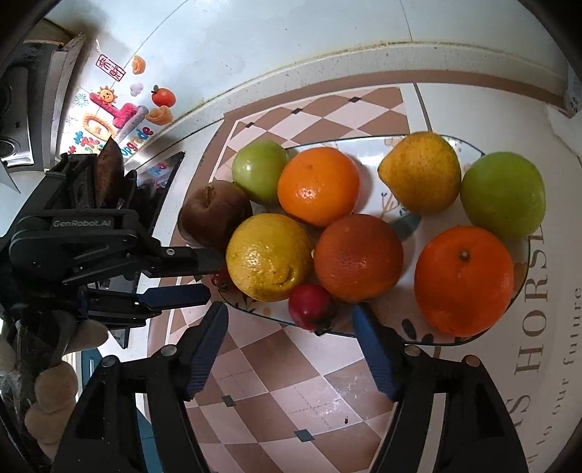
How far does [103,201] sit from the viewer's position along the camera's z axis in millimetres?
280

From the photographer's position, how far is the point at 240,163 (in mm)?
179

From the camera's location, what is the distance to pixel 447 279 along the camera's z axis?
0.087 metres

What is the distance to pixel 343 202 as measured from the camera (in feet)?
0.482

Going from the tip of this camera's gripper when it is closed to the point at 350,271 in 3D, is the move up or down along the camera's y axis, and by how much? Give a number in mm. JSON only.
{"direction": "up", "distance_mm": 23}

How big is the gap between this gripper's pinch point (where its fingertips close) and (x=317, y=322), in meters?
0.018

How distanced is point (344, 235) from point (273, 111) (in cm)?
27.3

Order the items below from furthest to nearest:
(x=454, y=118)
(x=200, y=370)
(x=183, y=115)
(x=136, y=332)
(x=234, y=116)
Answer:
(x=183, y=115)
(x=234, y=116)
(x=136, y=332)
(x=454, y=118)
(x=200, y=370)

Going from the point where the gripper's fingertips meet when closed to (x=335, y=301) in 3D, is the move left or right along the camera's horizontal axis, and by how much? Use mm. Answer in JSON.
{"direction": "right", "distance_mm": 27}

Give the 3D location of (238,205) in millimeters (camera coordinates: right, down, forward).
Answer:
(-39, -33, 171)

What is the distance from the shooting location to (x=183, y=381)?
6.2 centimetres

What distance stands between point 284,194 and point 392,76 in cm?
24.5

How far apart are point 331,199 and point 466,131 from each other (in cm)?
17.1

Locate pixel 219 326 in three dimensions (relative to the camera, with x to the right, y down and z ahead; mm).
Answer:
(-34, 39, 102)

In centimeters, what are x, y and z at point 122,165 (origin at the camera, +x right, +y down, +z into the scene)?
(-32.9, -16.0, 32.9)

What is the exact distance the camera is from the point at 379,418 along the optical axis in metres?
0.118

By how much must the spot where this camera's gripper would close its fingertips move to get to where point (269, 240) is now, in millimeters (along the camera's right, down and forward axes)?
(-13, -41, 5)

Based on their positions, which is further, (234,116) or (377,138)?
(234,116)

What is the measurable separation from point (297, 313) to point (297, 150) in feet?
0.499

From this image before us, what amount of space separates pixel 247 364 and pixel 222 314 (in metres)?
0.103

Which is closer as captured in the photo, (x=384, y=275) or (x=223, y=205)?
(x=384, y=275)

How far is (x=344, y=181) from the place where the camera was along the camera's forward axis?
144 mm

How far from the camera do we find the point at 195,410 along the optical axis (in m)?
0.190

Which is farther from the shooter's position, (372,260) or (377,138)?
(377,138)

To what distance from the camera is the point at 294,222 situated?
149mm

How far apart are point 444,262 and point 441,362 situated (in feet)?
0.161

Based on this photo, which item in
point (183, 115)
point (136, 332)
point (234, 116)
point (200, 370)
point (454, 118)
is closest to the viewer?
point (200, 370)
